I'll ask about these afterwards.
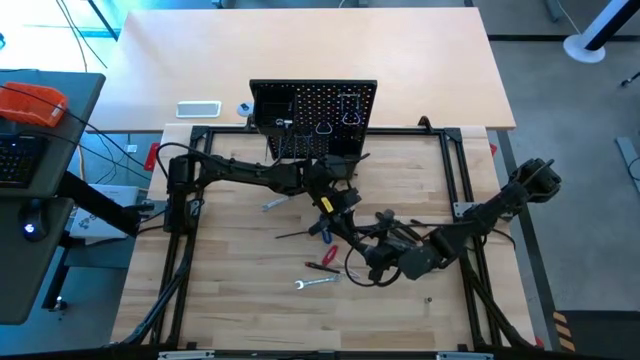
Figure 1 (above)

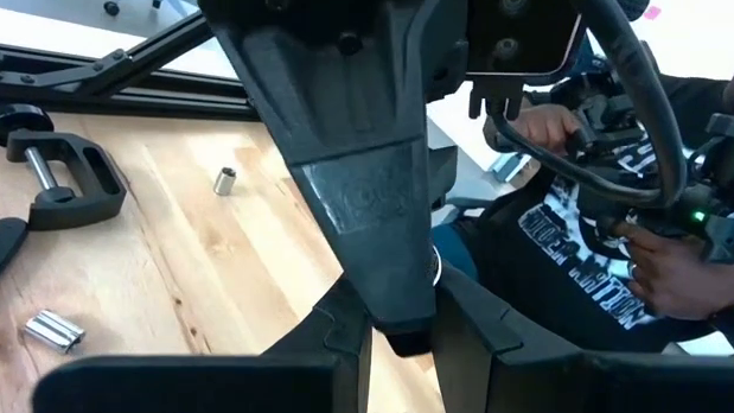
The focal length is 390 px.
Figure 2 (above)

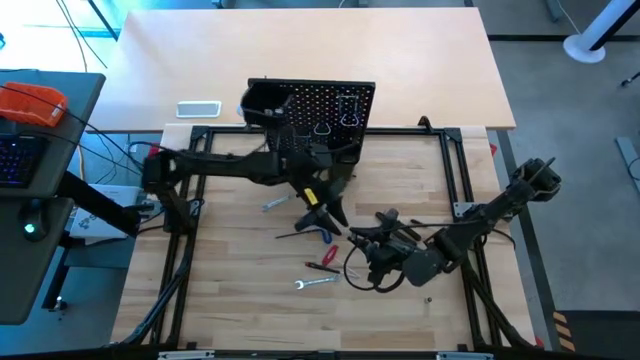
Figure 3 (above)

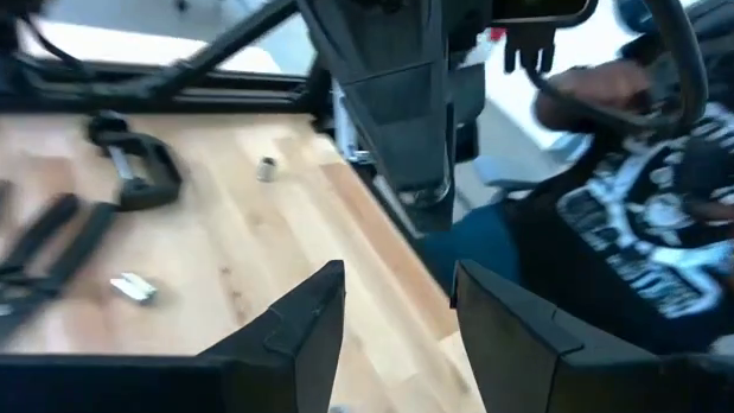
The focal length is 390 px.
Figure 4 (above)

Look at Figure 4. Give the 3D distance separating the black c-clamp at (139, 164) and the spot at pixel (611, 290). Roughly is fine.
about 0.73 m

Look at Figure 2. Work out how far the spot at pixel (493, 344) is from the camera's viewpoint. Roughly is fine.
about 0.06 m

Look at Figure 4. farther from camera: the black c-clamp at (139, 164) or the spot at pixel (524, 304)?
the black c-clamp at (139, 164)

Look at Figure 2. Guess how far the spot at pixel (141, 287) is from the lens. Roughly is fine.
about 0.28 m

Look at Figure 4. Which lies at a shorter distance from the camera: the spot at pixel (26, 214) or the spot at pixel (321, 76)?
the spot at pixel (26, 214)

